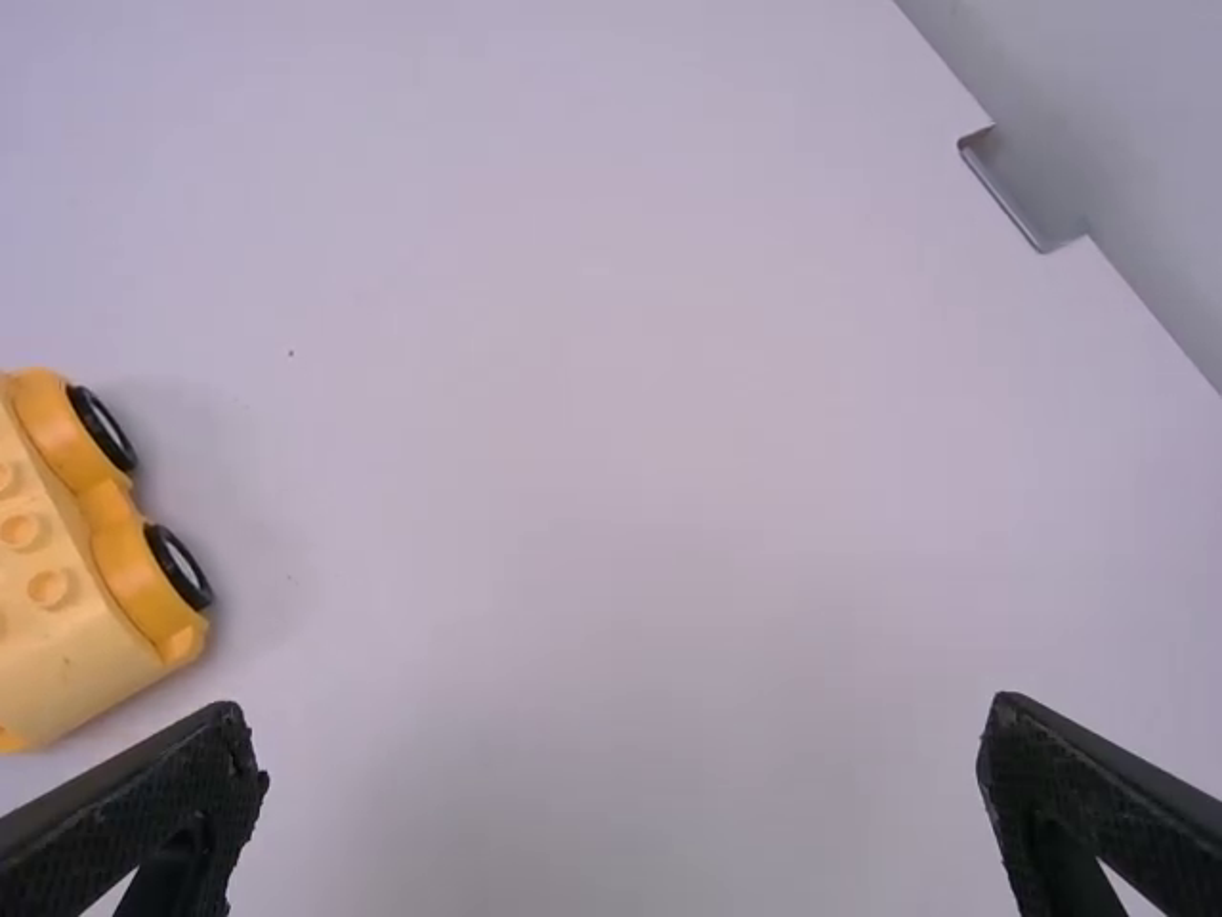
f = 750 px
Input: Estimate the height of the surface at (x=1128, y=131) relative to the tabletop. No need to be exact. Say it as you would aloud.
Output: one inch
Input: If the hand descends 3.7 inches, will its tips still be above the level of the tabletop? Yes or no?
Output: yes
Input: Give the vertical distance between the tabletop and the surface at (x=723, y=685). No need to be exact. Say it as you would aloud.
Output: zero inches
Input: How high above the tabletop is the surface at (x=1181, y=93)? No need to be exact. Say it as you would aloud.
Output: two inches
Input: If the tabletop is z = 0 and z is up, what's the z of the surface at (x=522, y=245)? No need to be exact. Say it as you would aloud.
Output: zero inches
